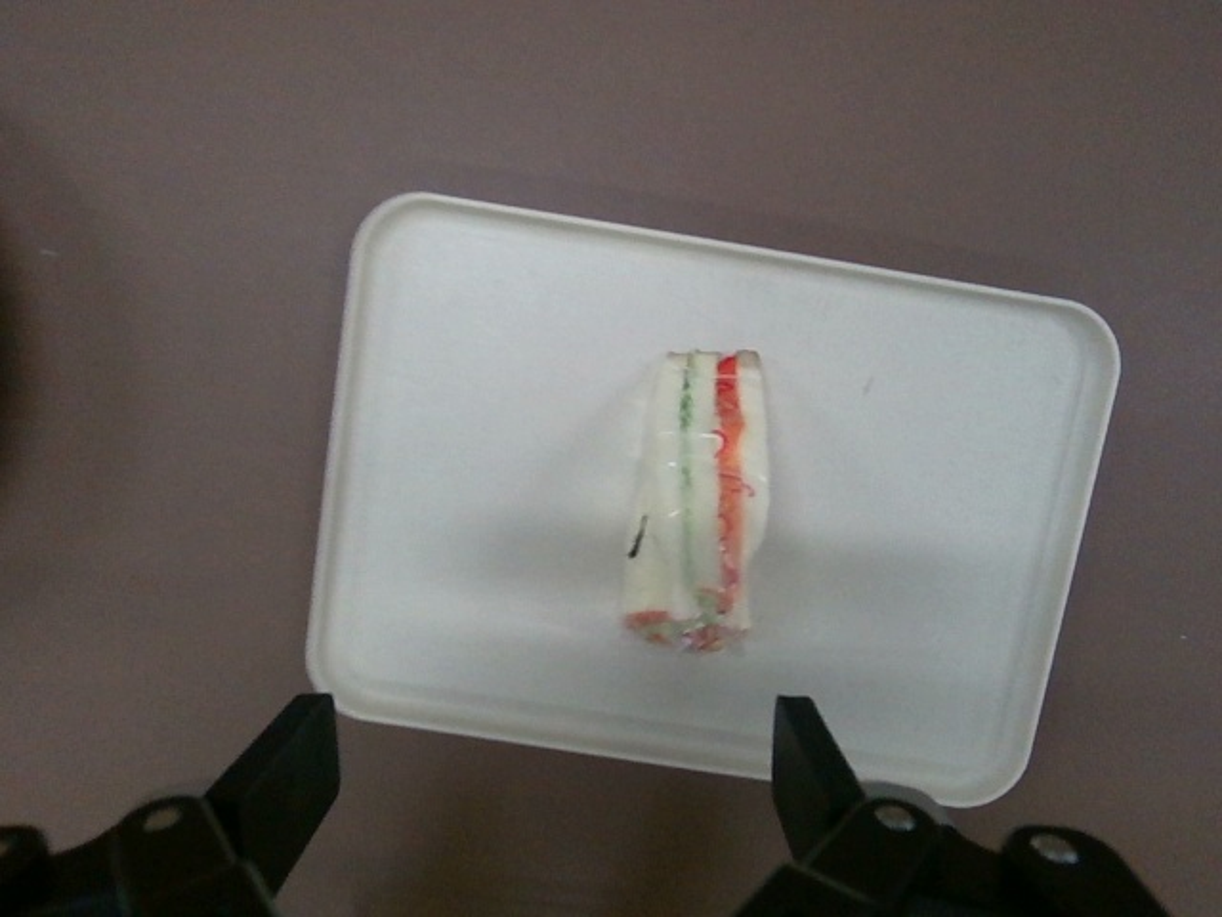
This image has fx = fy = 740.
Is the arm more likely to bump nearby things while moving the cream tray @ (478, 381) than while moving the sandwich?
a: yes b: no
a
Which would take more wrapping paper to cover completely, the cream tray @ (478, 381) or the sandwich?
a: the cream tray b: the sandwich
a
